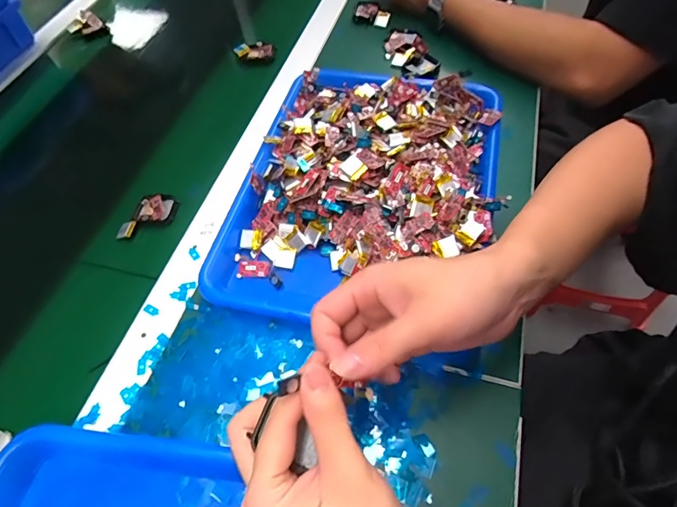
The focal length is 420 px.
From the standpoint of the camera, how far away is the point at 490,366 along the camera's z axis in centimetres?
34.4

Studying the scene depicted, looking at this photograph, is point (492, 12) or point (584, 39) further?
point (492, 12)

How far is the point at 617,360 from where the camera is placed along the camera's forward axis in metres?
0.466

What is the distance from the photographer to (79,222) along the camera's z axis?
3.228ft

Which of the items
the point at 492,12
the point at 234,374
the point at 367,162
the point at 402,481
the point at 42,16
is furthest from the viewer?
the point at 42,16

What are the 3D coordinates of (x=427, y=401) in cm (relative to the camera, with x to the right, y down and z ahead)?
(7.1, 11.8, 33.6)

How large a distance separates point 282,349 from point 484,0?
19.76 inches

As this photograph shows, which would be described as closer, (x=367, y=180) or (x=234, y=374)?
(x=234, y=374)

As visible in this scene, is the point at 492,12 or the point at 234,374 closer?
the point at 234,374

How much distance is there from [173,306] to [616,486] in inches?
15.98

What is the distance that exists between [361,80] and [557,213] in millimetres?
313

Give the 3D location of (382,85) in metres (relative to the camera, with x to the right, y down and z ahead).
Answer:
(0.053, -0.205, 0.515)

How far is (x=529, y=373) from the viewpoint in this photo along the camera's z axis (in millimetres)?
497

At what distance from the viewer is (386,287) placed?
0.254 m

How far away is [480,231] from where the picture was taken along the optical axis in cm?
36.7

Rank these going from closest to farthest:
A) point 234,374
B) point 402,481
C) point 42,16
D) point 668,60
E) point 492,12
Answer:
point 402,481 → point 234,374 → point 668,60 → point 492,12 → point 42,16

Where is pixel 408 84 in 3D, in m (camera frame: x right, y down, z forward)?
(0.082, -0.198, 0.492)

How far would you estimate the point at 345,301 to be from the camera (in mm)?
265

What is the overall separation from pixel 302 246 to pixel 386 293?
17.1 centimetres

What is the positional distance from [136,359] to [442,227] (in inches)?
11.44

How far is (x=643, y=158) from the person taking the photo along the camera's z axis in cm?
30.8

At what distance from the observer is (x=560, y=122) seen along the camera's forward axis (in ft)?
2.359

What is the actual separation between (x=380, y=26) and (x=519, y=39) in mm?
213
